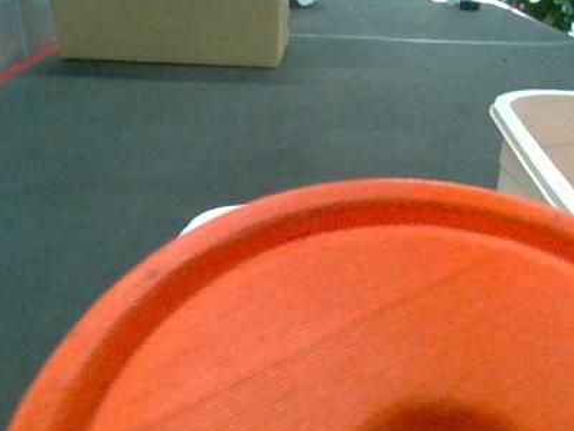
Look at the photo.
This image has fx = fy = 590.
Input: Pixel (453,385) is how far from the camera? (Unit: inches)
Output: 3.0
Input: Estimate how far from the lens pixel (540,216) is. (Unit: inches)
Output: 3.6
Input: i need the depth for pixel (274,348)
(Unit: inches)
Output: 3.1
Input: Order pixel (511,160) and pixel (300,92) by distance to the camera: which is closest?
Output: pixel (511,160)
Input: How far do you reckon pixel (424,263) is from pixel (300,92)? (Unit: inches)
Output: 38.4
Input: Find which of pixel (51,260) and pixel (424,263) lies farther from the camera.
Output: pixel (51,260)
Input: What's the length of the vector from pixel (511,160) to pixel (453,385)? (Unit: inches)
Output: 16.2
